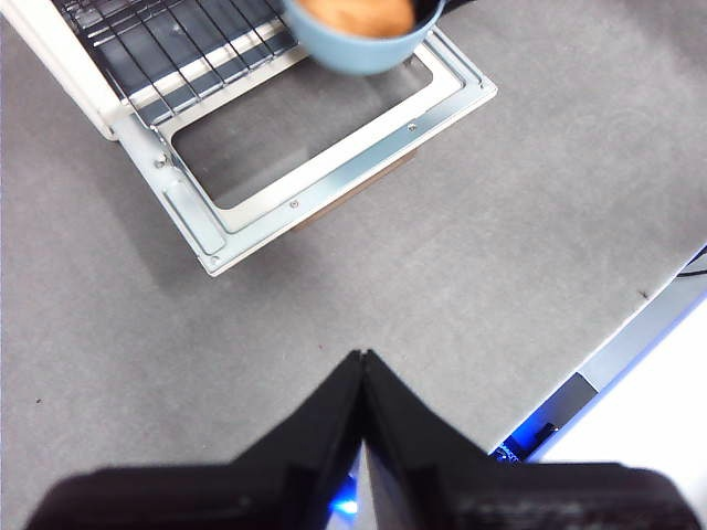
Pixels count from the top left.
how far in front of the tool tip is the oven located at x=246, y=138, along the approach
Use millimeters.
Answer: 376 mm in the pointing direction.
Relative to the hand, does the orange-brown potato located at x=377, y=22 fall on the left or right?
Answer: Right!
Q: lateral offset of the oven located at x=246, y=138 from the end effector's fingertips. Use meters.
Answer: Roughly 0.108 m to the left.
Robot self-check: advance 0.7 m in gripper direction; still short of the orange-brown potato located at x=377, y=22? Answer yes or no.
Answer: no
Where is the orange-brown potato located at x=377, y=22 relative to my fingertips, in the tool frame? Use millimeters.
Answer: Shift 11 mm to the right, 112 mm up and 342 mm forward.
